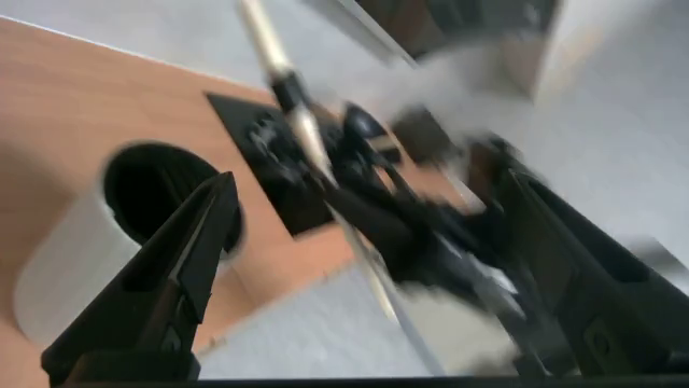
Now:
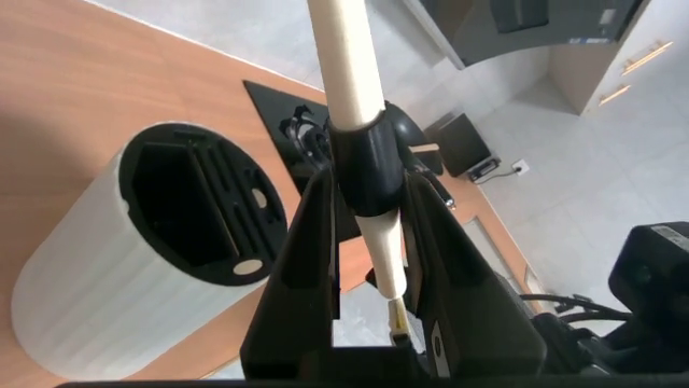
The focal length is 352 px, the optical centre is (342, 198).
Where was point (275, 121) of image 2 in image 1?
[240, 128]
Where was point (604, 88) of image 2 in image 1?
[549, 76]
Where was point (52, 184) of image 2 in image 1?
[34, 201]
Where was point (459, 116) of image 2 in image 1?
[419, 111]
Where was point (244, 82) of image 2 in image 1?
[207, 95]
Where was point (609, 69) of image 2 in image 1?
[549, 59]
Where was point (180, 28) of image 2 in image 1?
[142, 48]
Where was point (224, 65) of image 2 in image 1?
[187, 79]
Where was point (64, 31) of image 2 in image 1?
[31, 61]
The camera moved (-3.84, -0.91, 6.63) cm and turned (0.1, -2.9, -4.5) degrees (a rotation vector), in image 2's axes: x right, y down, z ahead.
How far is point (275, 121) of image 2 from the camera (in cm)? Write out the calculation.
Same point in image 1: (240, 128)
Lens distortion: small
Without the rotation = (240, 128) rotated by (-0.1, 2.9, 4.5) degrees = (265, 123)
Shift in x = 265 - 275 = -10 px
Pixels from centre = 265 - 342 = -77 px
Depth = (focal length * move right - pixels from centre * move ahead) / shift = (352 * (-3.84) - (-77) * 6.63) / (-10) = (-1351.68 - (-510.51)) / (-10) = -841.17 / (-10) = 84.1 cm
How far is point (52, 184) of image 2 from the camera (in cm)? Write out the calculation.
Same point in image 1: (34, 201)
Lens distortion: small
Without the rotation = (34, 201) rotated by (-0.1, 2.9, 4.5) degrees = (65, 179)
Shift in x = 65 - 52 = 13 px
Pixels from centre = 65 - 342 = -277 px
Depth = (focal length * move right - pixels from centre * move ahead) / shift = (352 * (-3.84) - (-277) * 6.63) / 13 = (-1351.68 - (-1836.51)) / 13 = 484.83 / 13 = 37.3 cm
